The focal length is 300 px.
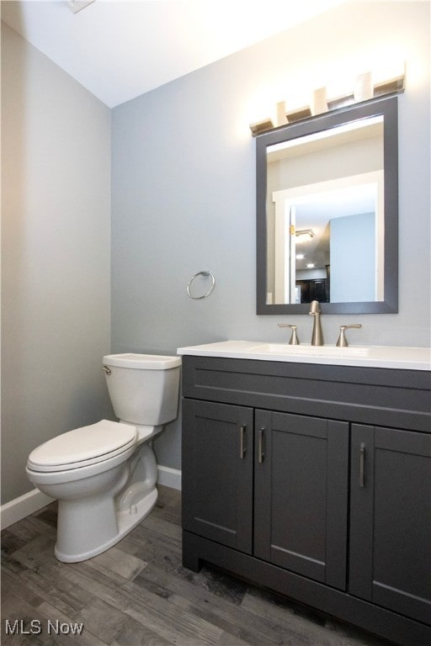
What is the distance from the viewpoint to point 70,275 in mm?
1813

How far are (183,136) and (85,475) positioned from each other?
1.87m

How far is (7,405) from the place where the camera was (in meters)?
1.47

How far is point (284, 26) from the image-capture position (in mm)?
1465

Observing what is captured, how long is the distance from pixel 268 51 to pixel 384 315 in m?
1.46

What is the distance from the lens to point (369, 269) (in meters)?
1.33

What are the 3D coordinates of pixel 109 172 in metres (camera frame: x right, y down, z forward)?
(-0.75, -1.06, 2.08)

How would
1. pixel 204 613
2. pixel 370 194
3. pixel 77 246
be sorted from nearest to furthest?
pixel 204 613 < pixel 370 194 < pixel 77 246

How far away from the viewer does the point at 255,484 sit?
107cm

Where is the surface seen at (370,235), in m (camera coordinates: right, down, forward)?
(0.70, -0.40, 1.33)

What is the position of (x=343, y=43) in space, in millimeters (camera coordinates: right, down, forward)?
(585, -1284, 1355)

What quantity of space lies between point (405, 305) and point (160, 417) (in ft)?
4.32

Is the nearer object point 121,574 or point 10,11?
point 121,574

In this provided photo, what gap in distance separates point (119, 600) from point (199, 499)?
1.43ft

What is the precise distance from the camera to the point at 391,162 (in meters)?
1.27

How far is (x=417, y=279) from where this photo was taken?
1232mm

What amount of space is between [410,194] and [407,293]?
414 millimetres

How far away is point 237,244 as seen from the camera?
5.34 ft

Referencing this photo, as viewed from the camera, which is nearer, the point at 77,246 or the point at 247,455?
the point at 247,455

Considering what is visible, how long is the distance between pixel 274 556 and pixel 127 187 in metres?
2.16

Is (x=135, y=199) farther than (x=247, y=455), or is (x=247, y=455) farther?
(x=135, y=199)

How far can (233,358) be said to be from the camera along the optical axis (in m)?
1.11

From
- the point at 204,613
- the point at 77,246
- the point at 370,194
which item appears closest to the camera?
the point at 204,613
